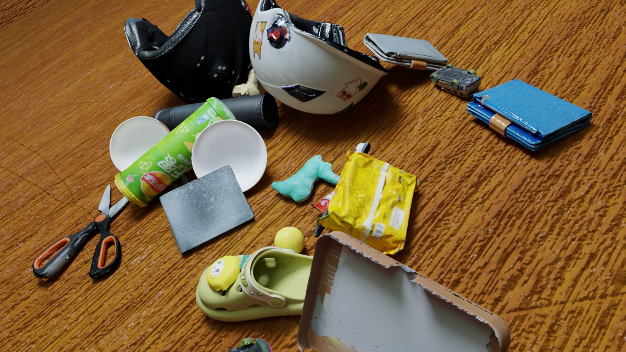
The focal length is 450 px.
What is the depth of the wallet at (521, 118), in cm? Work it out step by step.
Opposite edges: (467, 104), (591, 115)
Actual size across the line of sight ~ 17.8 cm
Size in the image = sqrt((591 - 467)**2 + (115 - 104)**2) = 124 px
Distance from the camera = focal length * actual size / size in the image = 450 * 17.8 / 124 = 64.6 cm
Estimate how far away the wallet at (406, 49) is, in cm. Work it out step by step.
Opposite edges: (366, 47), (446, 58)
Actual size across the line of sight ~ 14.5 cm
Size in the image = sqrt((446 - 366)**2 + (58 - 47)**2) = 81 px
Distance from the camera = focal length * actual size / size in the image = 450 * 14.5 / 81 = 80.6 cm
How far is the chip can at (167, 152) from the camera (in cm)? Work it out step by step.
Opposite edges: (124, 196), (228, 109)
Actual size across the line of sight ~ 23.0 cm
Size in the image = sqrt((228 - 124)**2 + (196 - 109)**2) = 136 px
Distance from the camera = focal length * actual size / size in the image = 450 * 23.0 / 136 = 76.1 cm
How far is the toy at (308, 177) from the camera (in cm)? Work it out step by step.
Opposite edges: (282, 195), (331, 163)
Actual size across the line of sight ~ 8.8 cm
Size in the image = sqrt((331 - 282)**2 + (195 - 163)**2) = 59 px
Distance from the camera = focal length * actual size / size in the image = 450 * 8.8 / 59 = 67.1 cm
